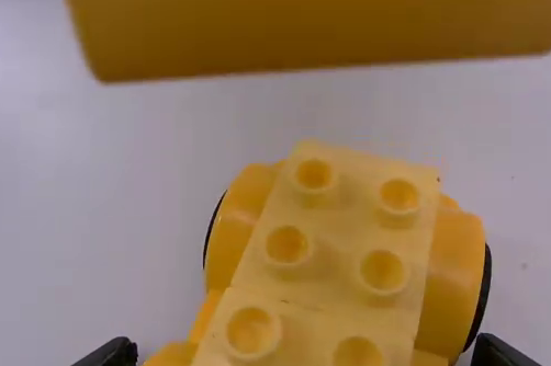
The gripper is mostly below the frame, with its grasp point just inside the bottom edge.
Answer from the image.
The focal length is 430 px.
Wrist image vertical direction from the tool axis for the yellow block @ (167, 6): up
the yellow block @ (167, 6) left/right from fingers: left 0.8 centimetres
